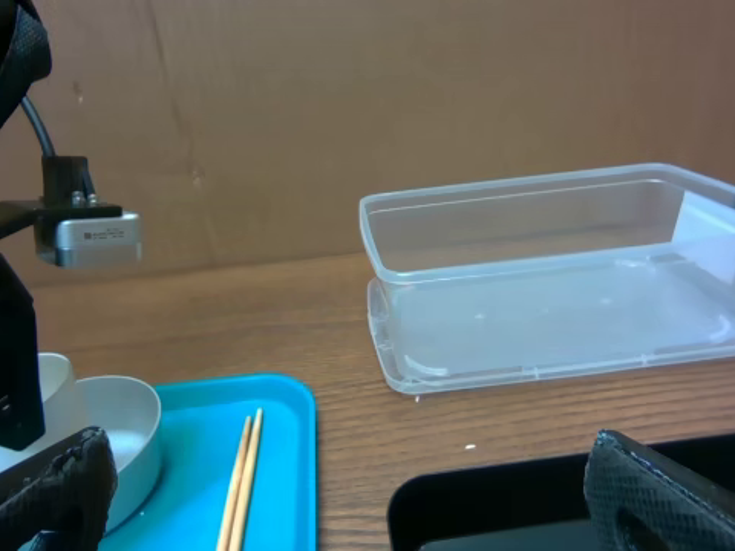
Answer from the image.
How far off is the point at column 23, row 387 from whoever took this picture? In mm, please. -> 229 millimeters
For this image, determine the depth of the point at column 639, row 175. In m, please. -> 0.511 meters
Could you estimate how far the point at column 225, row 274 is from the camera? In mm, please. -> 621 millimeters
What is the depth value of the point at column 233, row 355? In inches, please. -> 18.0 inches
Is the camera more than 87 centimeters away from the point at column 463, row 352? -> no
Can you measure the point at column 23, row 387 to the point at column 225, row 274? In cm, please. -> 39.6 centimeters
